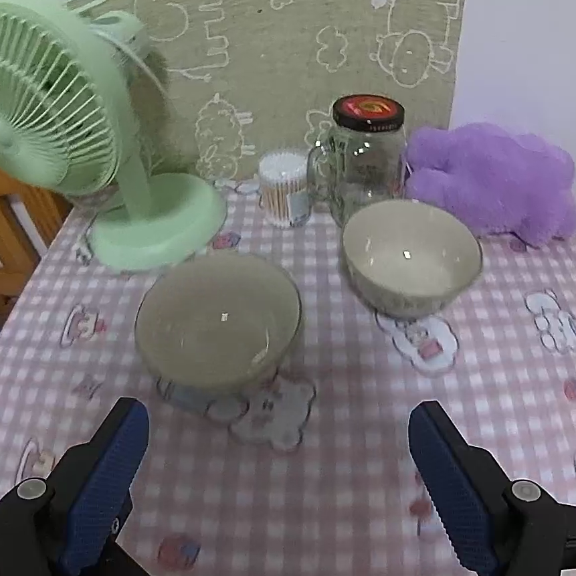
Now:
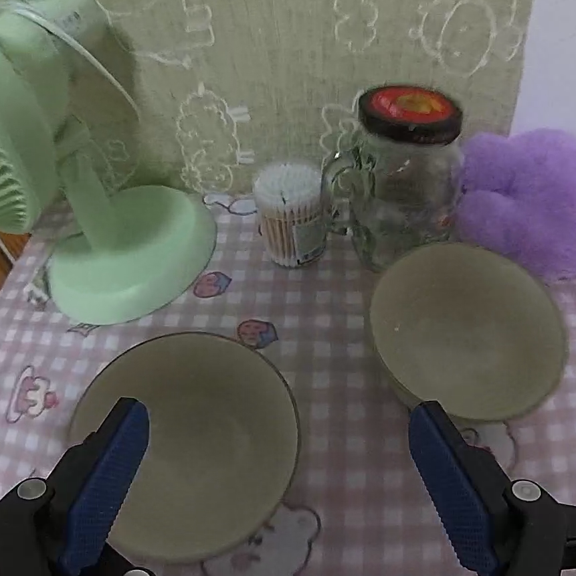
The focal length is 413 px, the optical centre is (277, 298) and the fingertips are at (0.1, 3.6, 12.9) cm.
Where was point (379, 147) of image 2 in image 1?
[347, 136]
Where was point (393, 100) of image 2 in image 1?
[357, 104]
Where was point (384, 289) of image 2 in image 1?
[354, 227]
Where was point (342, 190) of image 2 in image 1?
[321, 170]
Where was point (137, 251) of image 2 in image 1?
[166, 218]
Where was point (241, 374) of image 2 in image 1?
[258, 277]
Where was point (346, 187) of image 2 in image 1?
[324, 167]
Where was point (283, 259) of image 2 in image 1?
[279, 222]
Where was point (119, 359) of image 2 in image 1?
[162, 280]
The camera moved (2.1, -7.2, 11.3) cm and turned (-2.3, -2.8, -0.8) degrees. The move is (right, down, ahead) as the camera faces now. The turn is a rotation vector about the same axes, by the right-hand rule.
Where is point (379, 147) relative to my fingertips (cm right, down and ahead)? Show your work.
Match in image 1: (347, 136)
Lens distortion: too large to triangulate
Depth ~ 25.0 cm
Right of the camera ~ 6.6 cm
Down from the camera ~ -9.8 cm
Offset = (right, down, depth) - fingertips = (6.6, -9.8, 25.0) - (0.1, 3.6, 12.9) = (6.5, -13.4, 12.1) cm
If I closed now, would that point be between the fingertips? no
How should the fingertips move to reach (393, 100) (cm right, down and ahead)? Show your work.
Match in image 1: (357, 104)
Lens distortion: too large to triangulate
Depth ~ 24.7 cm
Right of the camera ~ 7.8 cm
Down from the camera ~ -13.3 cm
Offset = (right, down, depth) - fingertips = (7.8, -13.3, 24.7) - (0.1, 3.6, 12.9) = (7.7, -16.9, 11.8) cm
If I closed now, would that point be between the fingertips? no
